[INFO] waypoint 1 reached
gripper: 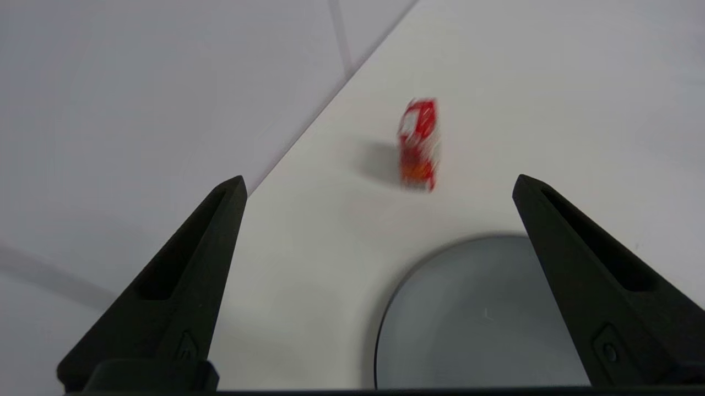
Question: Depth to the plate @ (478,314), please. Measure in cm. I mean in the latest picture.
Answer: 30.4 centimeters, roughly.

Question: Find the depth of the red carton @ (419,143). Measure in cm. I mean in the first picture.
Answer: It's about 33.8 centimeters away.

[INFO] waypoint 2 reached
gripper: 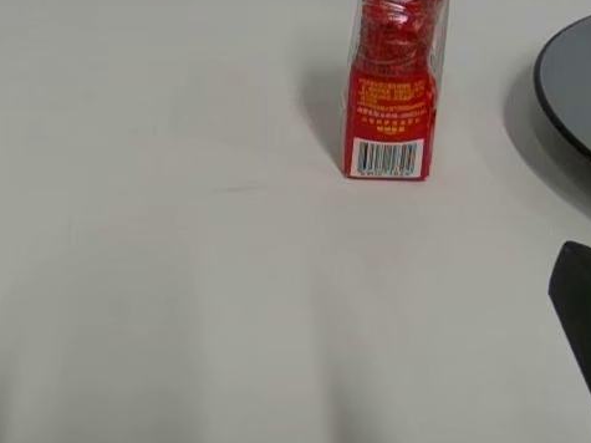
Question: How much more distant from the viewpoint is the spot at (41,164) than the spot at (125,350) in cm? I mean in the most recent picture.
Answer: 8.9 centimeters more distance.

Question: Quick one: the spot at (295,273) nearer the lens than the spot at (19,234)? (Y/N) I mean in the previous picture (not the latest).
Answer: N

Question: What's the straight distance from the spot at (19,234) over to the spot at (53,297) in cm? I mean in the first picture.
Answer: I'd say 6.1 centimeters.

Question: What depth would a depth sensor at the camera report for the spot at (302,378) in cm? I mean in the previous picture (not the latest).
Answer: Around 30.7 centimeters.

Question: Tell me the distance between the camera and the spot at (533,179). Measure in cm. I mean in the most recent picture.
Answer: 34.5 centimeters, roughly.

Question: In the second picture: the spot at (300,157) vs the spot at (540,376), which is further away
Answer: The spot at (300,157) is further.

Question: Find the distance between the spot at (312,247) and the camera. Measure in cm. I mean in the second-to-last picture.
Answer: 37.9 centimeters from the camera.

